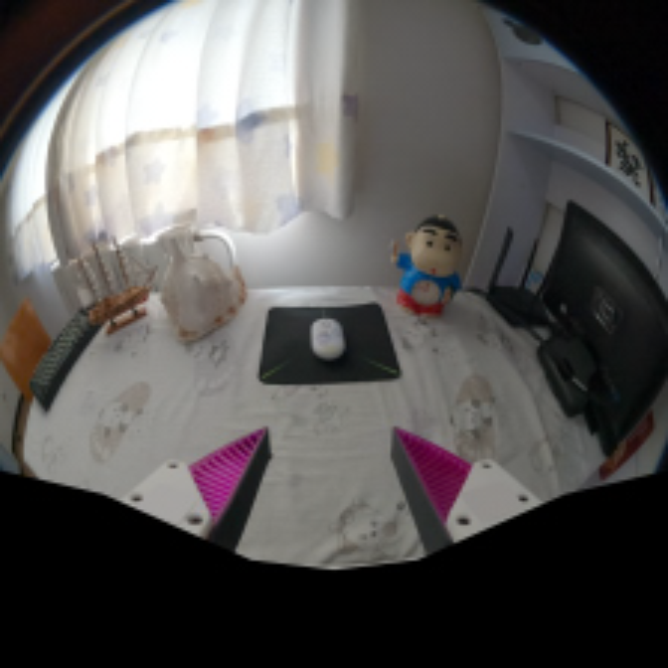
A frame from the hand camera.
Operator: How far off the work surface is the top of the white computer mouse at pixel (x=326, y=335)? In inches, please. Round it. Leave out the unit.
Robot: 1
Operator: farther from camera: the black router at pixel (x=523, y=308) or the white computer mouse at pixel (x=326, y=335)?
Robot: black router
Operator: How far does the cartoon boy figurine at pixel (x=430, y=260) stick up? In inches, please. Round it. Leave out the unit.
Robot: 8
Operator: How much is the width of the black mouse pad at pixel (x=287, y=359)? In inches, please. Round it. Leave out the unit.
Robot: 10
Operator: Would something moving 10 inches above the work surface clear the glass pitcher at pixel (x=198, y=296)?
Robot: Yes
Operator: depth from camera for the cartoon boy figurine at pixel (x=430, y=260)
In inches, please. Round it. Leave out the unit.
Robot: 19
